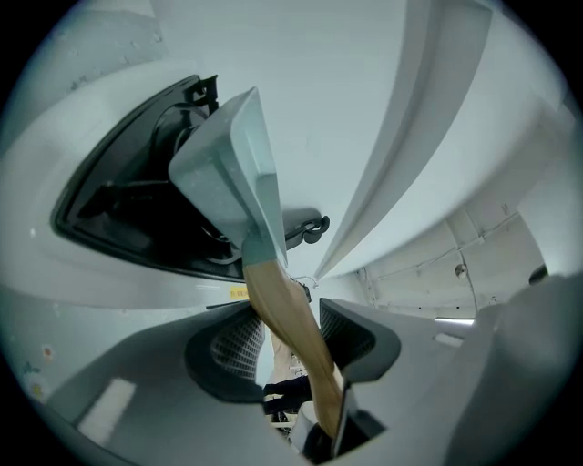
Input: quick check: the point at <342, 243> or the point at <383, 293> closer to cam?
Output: The point at <342, 243>.
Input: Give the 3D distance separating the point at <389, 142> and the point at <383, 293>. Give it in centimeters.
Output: 414.8 centimetres.
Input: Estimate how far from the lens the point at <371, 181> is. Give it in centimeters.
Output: 66.1 centimetres.
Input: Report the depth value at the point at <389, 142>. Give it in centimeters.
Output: 43.8 centimetres.
